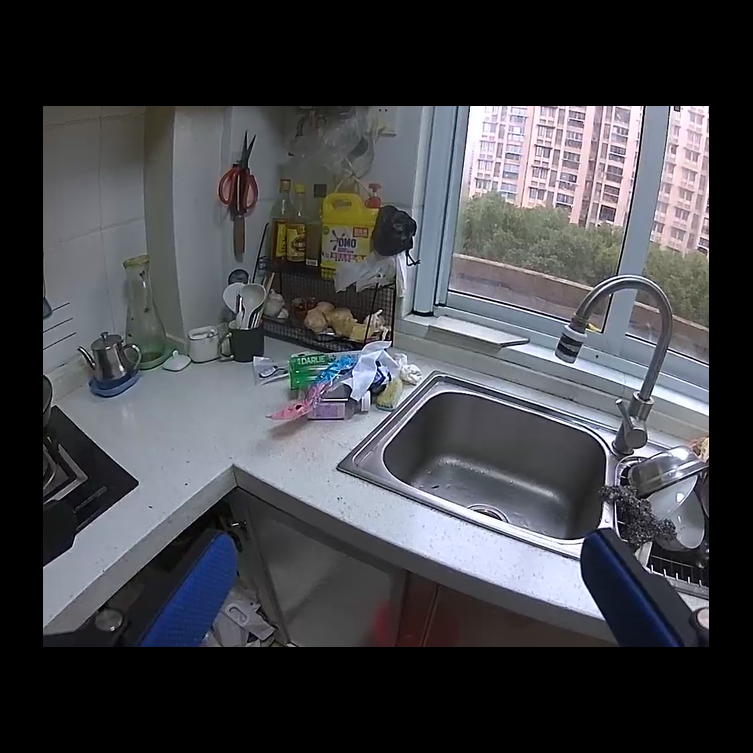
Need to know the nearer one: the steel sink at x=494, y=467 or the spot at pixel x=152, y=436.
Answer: the spot at pixel x=152, y=436
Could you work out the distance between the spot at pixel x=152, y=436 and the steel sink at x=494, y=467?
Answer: around 70.9 cm
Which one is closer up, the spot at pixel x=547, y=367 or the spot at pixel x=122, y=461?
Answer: the spot at pixel x=122, y=461
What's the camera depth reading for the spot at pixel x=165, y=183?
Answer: around 75.1 cm
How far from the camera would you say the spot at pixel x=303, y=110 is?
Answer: around 82.0 cm
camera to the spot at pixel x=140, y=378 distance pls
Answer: around 82.1 cm
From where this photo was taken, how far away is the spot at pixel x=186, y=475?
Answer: around 57.2 cm
